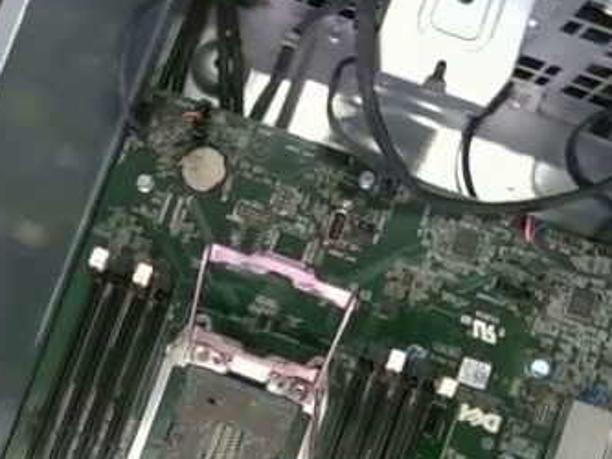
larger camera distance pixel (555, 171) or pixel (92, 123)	pixel (555, 171)
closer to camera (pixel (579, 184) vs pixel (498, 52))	pixel (498, 52)
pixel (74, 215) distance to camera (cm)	31.1
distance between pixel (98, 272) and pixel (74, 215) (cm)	2.7
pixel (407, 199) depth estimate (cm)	33.7
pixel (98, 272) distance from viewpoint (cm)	31.5
